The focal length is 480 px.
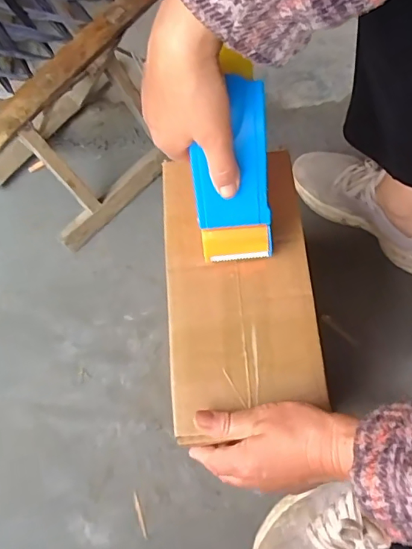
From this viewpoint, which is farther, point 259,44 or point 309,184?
point 309,184

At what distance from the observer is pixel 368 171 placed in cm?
59.9

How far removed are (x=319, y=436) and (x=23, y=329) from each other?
18.51 inches

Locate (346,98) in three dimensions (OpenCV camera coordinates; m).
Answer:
(0.233, -0.289, 0.745)

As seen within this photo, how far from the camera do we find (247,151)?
0.365 m

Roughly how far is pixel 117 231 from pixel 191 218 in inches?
10.62

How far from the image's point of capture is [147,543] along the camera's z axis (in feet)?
1.911

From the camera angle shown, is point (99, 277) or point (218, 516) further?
point (99, 277)

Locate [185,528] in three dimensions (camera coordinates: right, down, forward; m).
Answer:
(-0.018, 0.292, 0.582)

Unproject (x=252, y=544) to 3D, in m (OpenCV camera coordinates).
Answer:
(0.057, 0.306, 0.566)

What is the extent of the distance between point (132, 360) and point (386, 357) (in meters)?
0.334

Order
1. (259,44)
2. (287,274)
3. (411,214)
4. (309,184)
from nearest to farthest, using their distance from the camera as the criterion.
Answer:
(259,44), (287,274), (411,214), (309,184)

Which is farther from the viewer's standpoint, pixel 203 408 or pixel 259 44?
pixel 203 408

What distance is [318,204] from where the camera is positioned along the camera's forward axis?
673 millimetres

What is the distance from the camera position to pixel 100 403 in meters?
0.638

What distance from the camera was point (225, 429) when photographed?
0.380m

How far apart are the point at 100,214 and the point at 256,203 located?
370 millimetres

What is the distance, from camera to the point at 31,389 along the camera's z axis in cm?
65.2

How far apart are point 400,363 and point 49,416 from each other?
1.472 feet

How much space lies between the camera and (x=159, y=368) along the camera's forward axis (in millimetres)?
655

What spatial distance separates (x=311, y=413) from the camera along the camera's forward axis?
0.353 meters

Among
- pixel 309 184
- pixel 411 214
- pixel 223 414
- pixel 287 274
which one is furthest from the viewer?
pixel 309 184

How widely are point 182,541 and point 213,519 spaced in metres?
0.042
